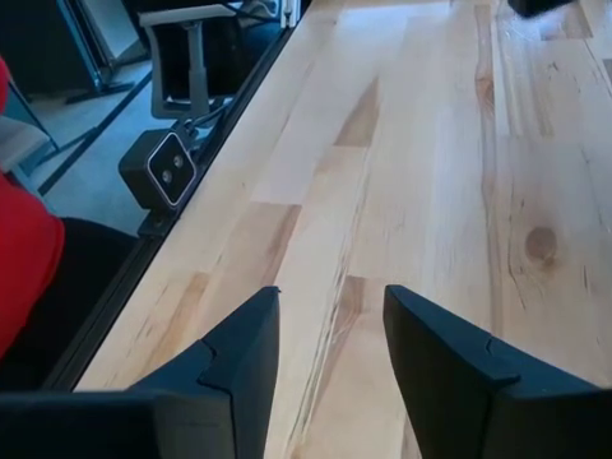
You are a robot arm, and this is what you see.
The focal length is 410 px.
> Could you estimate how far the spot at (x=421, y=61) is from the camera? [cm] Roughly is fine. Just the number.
41
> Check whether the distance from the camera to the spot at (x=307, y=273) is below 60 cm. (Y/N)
Y.
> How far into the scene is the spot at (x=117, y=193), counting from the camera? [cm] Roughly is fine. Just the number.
169
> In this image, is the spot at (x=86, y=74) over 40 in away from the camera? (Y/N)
Y.
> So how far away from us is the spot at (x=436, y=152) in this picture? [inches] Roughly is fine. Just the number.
12
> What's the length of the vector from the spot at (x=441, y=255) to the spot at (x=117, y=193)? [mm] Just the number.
1680
